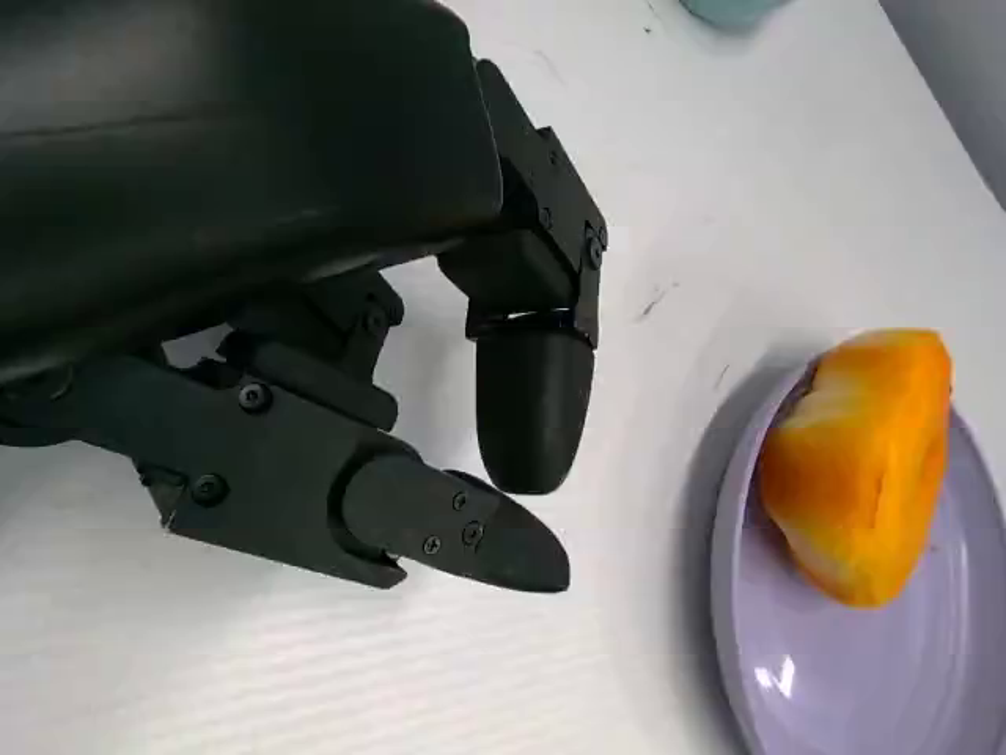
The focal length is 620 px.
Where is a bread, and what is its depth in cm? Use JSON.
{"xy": [851, 467], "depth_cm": 20.3}
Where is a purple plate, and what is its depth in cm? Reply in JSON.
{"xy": [826, 677], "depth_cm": 25.4}
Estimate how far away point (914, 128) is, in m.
0.365
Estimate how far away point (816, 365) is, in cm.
25.8
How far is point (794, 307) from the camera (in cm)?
28.5
